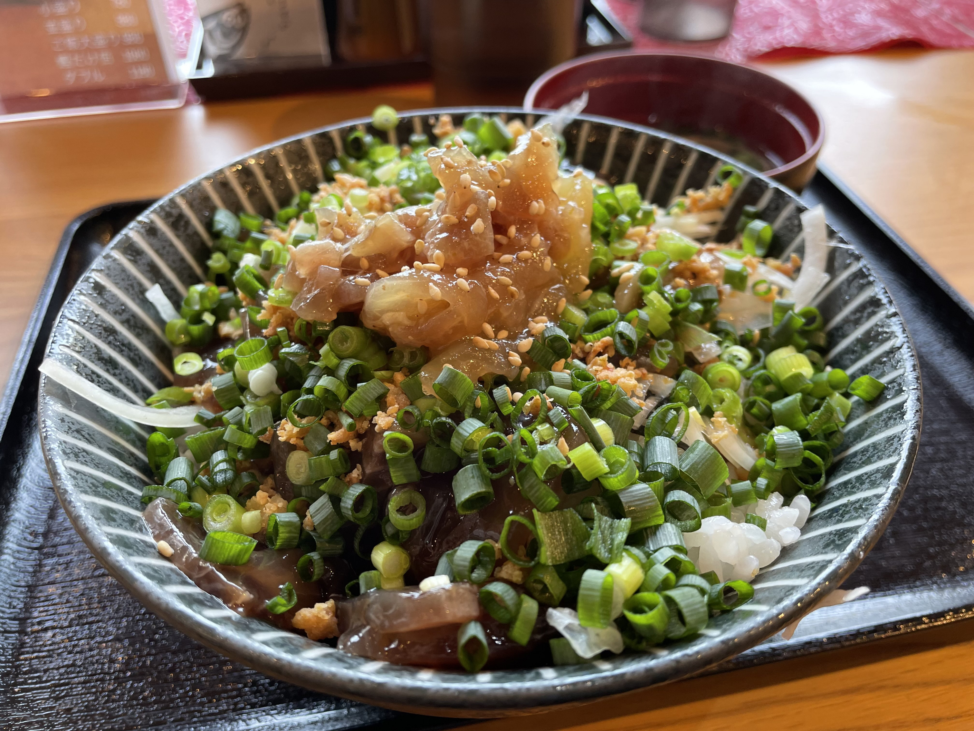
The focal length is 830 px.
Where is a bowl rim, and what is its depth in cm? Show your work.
Position in the image: (474, 686)
Edge pixels: (92, 550), (877, 536)
Span in pixels = √((877 - 92)² + (550 - 536)²) = 785 px
Physical span ≈ 14.2 cm
Distance from the camera = focal length × physical span / span in pixels = 830 × 14.2 / 785 = 15.0 cm
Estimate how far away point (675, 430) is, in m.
0.204
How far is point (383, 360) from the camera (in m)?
0.206
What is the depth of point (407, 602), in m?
0.170
